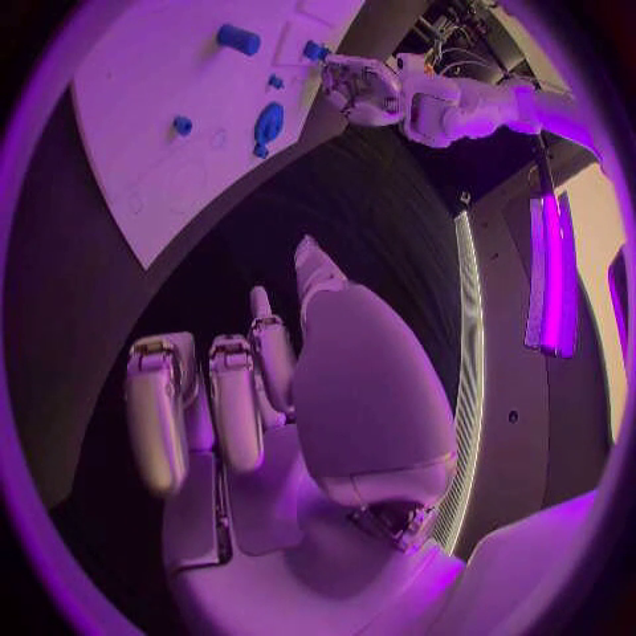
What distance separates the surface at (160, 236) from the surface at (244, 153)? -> Estimated: 16.5 cm.
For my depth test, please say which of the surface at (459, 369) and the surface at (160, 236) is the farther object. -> That's the surface at (459, 369).
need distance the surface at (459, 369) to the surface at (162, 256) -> About 176.4 cm, straight-line.
